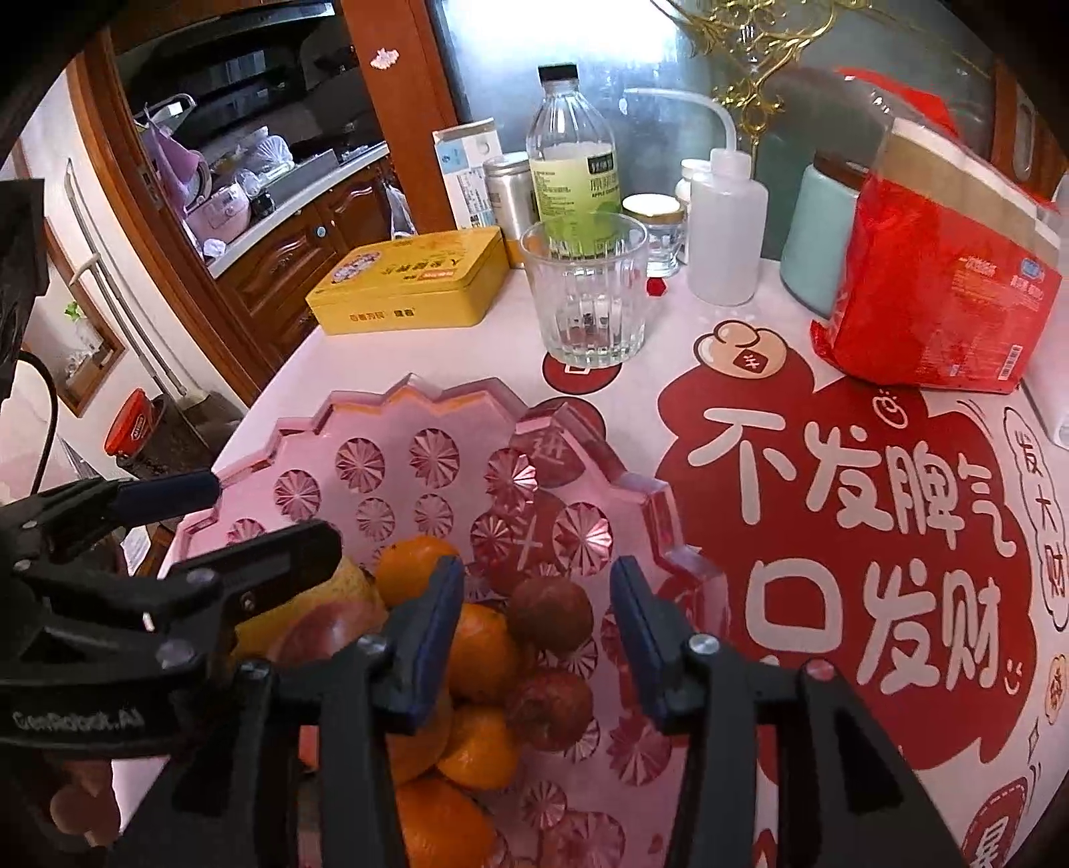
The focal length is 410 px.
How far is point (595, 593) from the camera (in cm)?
15.4
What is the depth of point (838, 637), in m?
0.149
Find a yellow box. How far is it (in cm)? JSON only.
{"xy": [439, 278], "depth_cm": 29.6}
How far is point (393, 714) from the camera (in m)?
0.061
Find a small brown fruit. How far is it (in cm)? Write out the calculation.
Location: (551, 613)
Edge pixels: (510, 598), (592, 628)
Span in the image = sqrt((592 - 510)^2 + (628 - 598)^2) = 87 px
True span: about 3.3 cm
Distance = focal length * true span / span in the image = 410 * 3.3 / 87 = 15.6 cm
